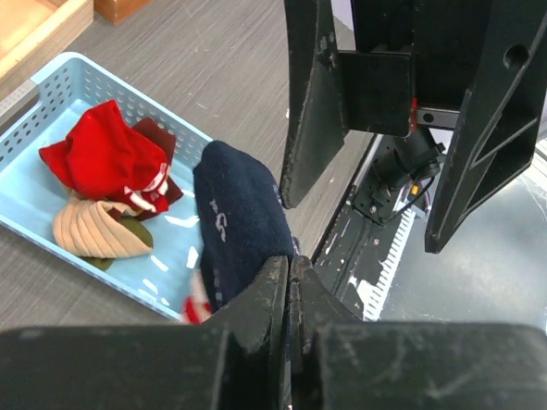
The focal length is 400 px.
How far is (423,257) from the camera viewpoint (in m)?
0.677

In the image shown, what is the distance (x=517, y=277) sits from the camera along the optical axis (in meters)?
0.744

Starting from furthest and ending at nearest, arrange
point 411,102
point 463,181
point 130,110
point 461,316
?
point 461,316
point 130,110
point 411,102
point 463,181

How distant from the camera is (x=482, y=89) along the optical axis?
15.0cm

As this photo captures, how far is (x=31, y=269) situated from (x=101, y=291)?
0.258 ft

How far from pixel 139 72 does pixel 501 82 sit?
1.842 ft

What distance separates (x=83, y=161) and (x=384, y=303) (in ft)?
1.517

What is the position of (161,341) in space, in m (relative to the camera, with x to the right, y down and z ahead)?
(-0.009, 0.012, 0.034)

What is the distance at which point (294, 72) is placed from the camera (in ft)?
0.659

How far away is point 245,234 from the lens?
15.0 cm

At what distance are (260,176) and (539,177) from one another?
946 mm

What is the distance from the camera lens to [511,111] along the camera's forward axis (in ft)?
0.572

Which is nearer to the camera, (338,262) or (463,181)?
(463,181)

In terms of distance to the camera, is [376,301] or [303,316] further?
[376,301]

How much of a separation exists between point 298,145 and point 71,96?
44.8 centimetres

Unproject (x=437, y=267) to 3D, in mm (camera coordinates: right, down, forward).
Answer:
(285, 109, 679)

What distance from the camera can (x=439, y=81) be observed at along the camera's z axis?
20.2 centimetres

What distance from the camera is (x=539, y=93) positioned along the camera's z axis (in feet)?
0.545

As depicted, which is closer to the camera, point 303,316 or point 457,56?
point 303,316

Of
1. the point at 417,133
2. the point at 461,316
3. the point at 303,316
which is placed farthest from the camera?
the point at 461,316

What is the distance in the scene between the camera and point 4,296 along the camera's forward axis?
0.445 meters

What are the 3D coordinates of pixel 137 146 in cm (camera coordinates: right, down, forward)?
(-16.1, -6.9, 48.4)
